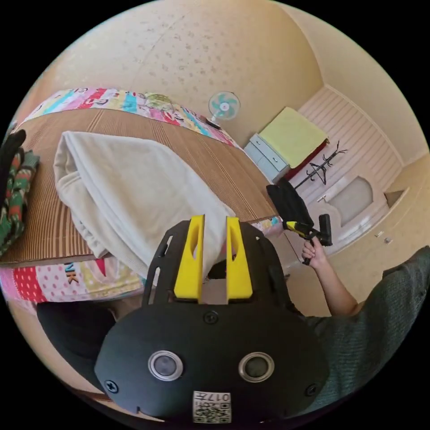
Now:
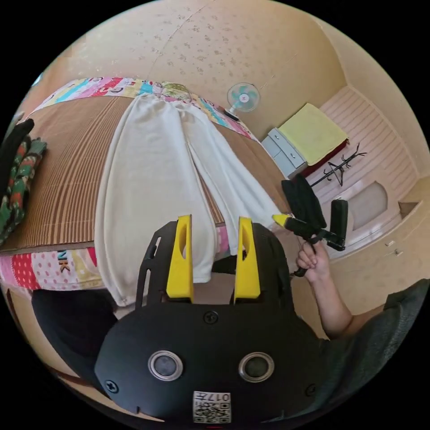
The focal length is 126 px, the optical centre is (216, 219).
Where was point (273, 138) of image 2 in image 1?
[254, 144]
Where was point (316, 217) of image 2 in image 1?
[304, 217]
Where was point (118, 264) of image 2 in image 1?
[121, 274]
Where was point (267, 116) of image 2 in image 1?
[248, 123]
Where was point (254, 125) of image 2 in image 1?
[235, 133]
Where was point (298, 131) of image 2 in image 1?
[279, 136]
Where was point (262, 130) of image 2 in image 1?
[243, 137]
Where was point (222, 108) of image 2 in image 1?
[204, 117]
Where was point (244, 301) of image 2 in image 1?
on the gripper
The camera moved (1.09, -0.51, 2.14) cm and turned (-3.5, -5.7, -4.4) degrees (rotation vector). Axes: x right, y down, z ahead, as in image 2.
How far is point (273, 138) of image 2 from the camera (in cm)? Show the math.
In image 1: (254, 144)
Lens distortion: too large to triangulate
Depth by eye ≈ 159.2 cm
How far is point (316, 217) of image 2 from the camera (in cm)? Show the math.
In image 1: (304, 217)
Lens distortion: too large to triangulate
Depth by eye ≈ 60.2 cm
